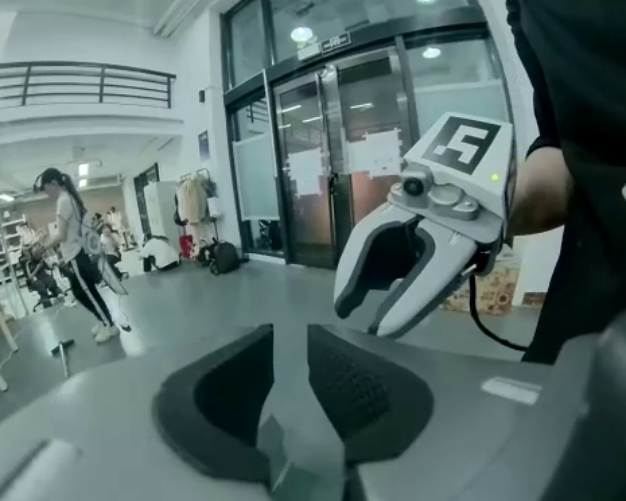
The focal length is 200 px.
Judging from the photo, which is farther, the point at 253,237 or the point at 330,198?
the point at 253,237

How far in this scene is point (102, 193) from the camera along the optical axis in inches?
179.76

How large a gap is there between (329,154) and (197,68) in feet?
9.011

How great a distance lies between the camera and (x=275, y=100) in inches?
83.65

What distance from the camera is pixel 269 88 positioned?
6.725 feet

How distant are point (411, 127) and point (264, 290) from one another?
219.9 cm

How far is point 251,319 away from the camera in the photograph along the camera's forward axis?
169.8 centimetres

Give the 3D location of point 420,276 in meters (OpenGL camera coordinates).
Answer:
(0.075, -0.019, -0.136)

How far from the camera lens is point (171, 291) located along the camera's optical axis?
218.9 cm

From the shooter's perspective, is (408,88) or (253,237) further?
(253,237)

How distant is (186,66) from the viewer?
226.1 centimetres

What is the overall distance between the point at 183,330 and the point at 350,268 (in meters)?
1.905

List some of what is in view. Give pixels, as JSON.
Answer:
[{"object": "glass doors", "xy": [333, 177]}]

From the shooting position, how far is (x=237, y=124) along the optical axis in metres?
2.637

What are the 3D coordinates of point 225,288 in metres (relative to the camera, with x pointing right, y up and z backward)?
(-1.018, -0.469, -2.246)

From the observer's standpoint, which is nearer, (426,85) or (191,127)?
(426,85)

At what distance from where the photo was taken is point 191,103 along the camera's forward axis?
8.064ft

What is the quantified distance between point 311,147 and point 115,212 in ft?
24.071
